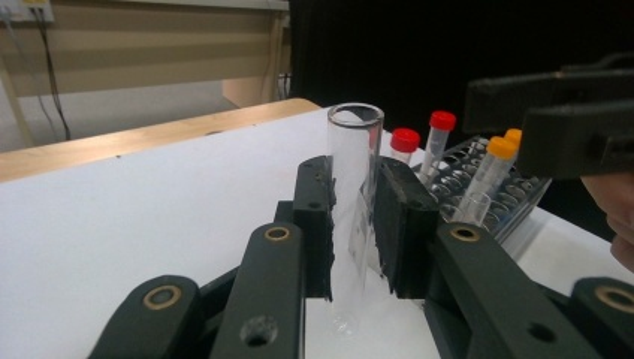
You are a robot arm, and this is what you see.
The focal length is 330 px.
In camera coordinates, point column 48, row 295 has a depth of 9.4 inches.
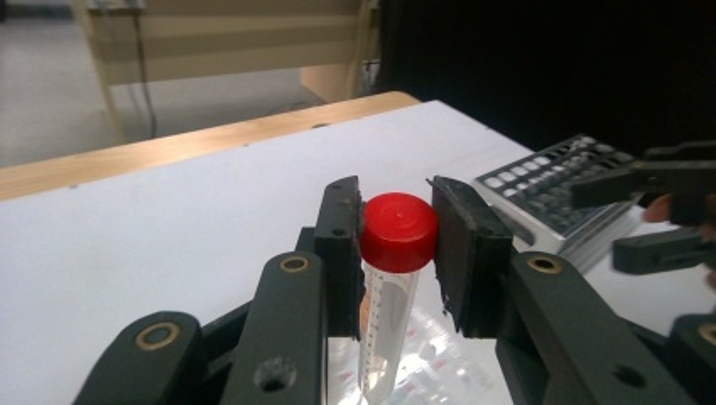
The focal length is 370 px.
In camera coordinates, point column 183, row 34 has a depth of 56.3 inches.
